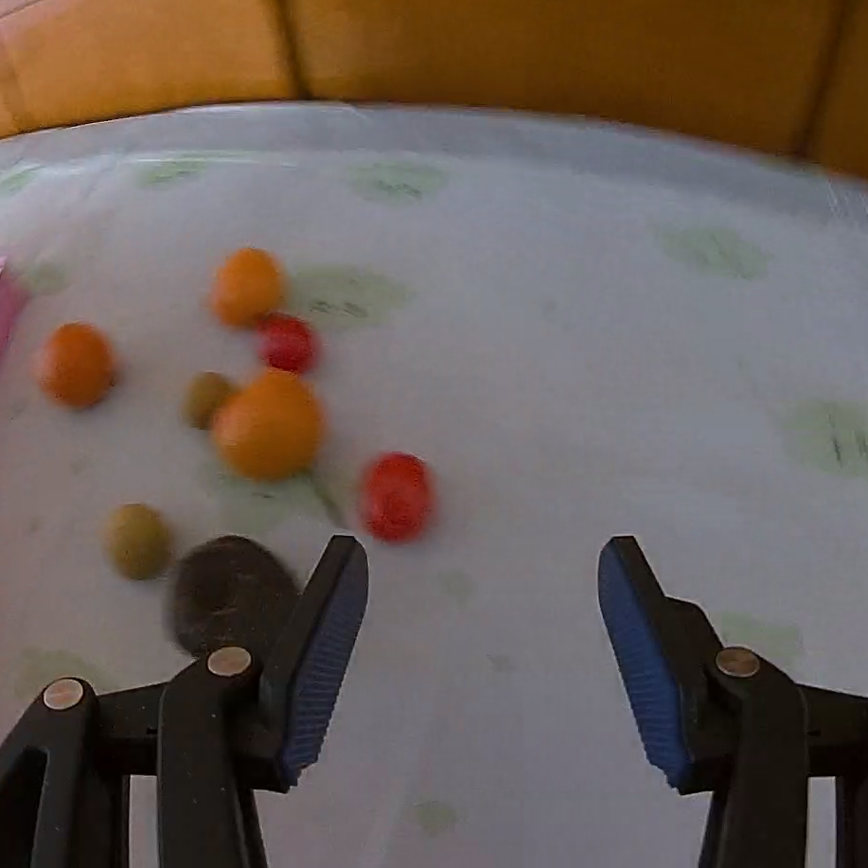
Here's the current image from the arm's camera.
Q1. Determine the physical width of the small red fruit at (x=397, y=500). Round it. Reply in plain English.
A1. I'd estimate 1 inch.

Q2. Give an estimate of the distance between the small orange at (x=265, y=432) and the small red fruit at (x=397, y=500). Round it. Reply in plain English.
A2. 2 inches or so.

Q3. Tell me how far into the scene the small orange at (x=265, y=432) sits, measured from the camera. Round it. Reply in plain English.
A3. Maybe 7 inches.

